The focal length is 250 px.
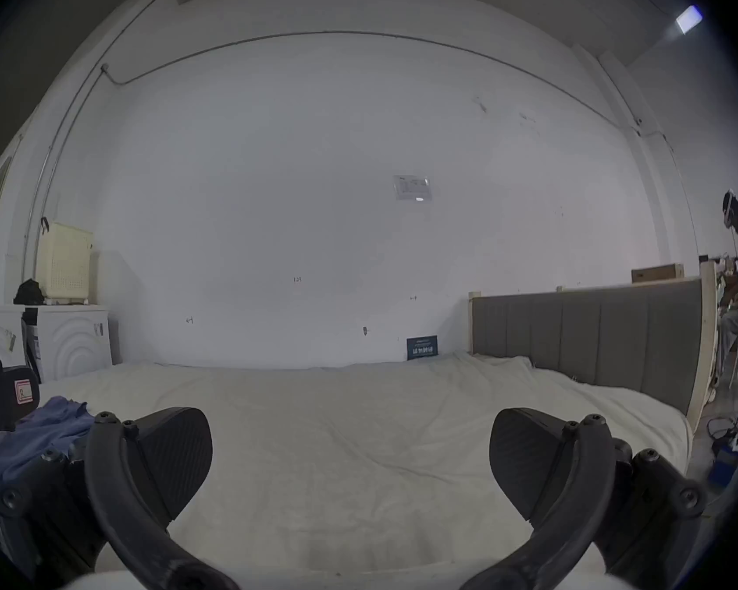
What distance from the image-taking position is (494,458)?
3.08 inches

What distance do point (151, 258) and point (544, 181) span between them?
2.830 meters

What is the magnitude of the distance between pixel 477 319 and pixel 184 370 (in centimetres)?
150.2

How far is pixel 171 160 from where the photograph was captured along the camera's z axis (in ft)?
3.671

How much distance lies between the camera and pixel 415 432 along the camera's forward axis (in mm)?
529

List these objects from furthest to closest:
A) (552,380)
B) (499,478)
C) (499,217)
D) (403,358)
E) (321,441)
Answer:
(499,217) → (403,358) → (552,380) → (321,441) → (499,478)

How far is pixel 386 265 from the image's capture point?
1.323m

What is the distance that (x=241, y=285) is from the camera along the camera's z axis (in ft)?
3.925

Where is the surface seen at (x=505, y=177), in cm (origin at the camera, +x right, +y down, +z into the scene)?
(97.9, -81.5, 147.4)

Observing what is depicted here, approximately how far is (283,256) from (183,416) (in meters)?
1.260

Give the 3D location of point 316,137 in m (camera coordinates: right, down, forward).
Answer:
(-0.304, -0.954, 1.285)

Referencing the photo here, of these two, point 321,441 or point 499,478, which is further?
point 321,441

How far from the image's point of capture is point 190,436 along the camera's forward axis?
0.205ft

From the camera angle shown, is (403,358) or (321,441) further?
(403,358)

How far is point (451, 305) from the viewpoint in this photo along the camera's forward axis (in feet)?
4.490

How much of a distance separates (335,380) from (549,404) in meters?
0.768

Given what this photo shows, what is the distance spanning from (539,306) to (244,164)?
5.325ft

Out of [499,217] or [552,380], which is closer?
[552,380]

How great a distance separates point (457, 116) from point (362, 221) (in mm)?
1136

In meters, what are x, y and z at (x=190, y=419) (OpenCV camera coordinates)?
(-0.063, 0.046, 0.067)

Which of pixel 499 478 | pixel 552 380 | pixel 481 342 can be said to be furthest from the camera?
pixel 481 342

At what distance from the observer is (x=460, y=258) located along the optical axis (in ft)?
4.563

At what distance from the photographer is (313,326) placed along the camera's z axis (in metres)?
1.248
